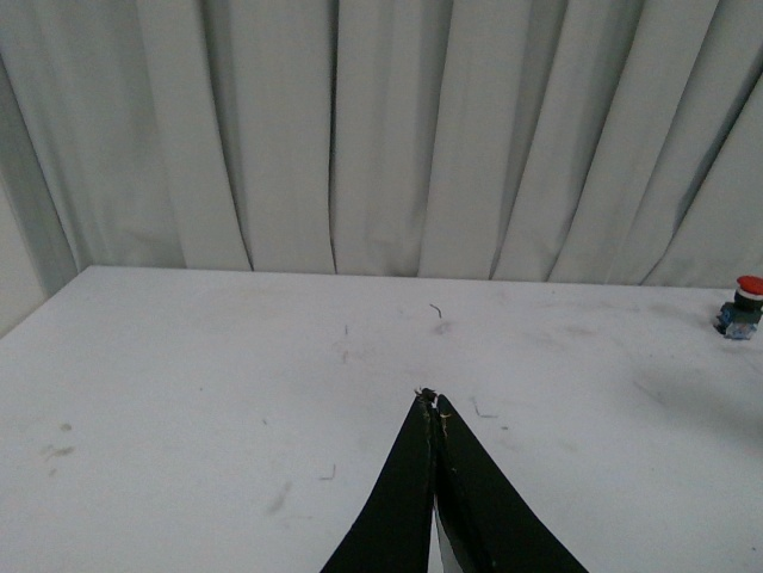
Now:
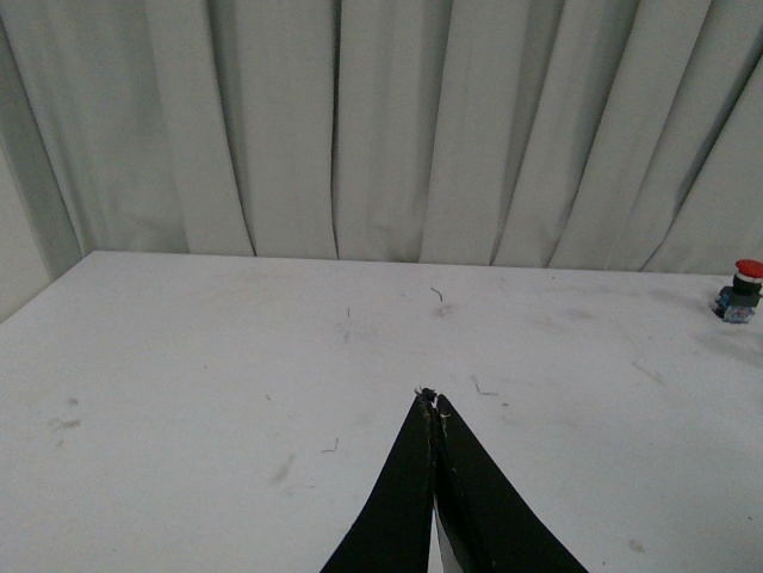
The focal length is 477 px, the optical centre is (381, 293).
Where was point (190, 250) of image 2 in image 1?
[186, 264]
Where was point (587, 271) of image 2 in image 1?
[587, 285]
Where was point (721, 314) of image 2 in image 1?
[723, 330]
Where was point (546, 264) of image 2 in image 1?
[546, 278]
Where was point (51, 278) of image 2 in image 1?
[46, 295]
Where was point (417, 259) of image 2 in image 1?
[416, 274]
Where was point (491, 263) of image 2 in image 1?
[491, 277]
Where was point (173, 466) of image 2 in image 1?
[168, 495]
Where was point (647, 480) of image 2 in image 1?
[650, 508]
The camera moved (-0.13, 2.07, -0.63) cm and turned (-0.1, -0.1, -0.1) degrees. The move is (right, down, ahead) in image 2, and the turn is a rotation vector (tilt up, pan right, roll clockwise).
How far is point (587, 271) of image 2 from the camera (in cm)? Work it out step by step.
In image 1: (587, 285)
Lens distortion: small
Without the rotation = (587, 285) rotated by (0.1, 0.1, 0.1) degrees = (588, 285)
Disparity in y = 285 − 271 = 14 px
Pixels from centre = 285 − 293 = -8 px
Depth = (focal length × move down − pixels from centre × move ahead) ÷ disparity = (477 × 2.07 − (-8) × (-0.63)) ÷ 14 = (987.39 − 5.04) ÷ 14 = 982.35 ÷ 14 = 70.2 cm
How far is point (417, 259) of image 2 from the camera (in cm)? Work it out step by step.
In image 1: (416, 274)
Lens distortion: small
Without the rotation = (416, 274) rotated by (0.1, 0.1, 0.1) degrees = (417, 273)
Disparity in y = 273 − 259 = 14 px
Pixels from centre = 273 − 293 = -20 px
Depth = (focal length × move down − pixels from centre × move ahead) ÷ disparity = (477 × 2.07 − (-20) × (-0.63)) ÷ 14 = (987.39 − 12.6) ÷ 14 = 974.79 ÷ 14 = 69.6 cm
